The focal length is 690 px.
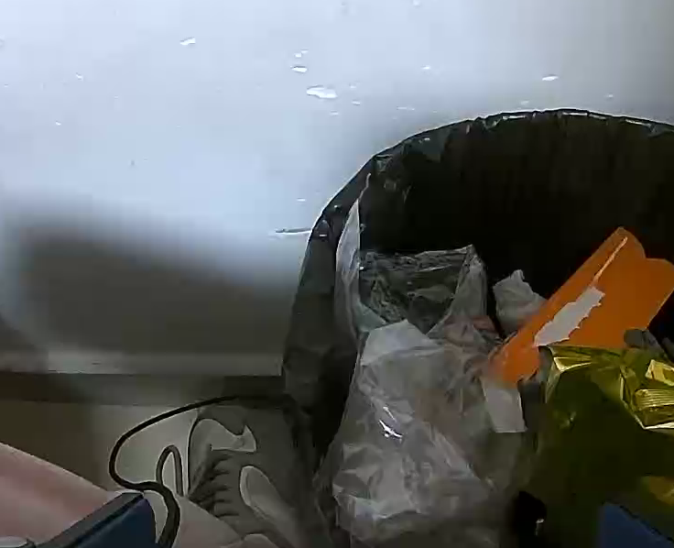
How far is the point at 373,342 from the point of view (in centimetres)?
26.0

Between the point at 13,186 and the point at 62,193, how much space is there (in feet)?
0.123

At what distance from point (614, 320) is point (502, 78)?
0.439ft

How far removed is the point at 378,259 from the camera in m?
0.329

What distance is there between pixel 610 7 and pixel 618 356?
15.6 centimetres

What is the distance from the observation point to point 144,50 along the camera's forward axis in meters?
0.324

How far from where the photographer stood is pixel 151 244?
0.482 meters

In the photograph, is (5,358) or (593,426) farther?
(5,358)

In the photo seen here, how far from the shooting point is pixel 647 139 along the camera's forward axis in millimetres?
330

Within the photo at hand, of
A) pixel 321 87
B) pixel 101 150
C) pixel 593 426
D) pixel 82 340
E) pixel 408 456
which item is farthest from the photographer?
pixel 82 340

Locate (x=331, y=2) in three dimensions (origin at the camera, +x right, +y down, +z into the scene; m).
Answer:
(-0.004, -0.123, 0.295)

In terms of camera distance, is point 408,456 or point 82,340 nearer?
point 408,456

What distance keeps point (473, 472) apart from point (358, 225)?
124mm

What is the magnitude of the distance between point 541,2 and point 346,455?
211mm

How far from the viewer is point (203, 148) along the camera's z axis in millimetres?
390

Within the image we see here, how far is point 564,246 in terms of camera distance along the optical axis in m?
0.386

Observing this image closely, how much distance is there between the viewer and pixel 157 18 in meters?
0.306

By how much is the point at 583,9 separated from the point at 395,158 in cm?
11.9

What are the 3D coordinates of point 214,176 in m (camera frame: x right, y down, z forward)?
(-0.074, -0.060, 0.411)

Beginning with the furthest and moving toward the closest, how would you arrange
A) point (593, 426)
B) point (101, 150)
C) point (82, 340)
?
point (82, 340), point (101, 150), point (593, 426)

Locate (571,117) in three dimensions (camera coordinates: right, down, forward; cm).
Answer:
(11.9, -8.2, 33.3)

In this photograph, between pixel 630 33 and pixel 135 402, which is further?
pixel 135 402

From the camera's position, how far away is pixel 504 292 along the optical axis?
0.379 meters
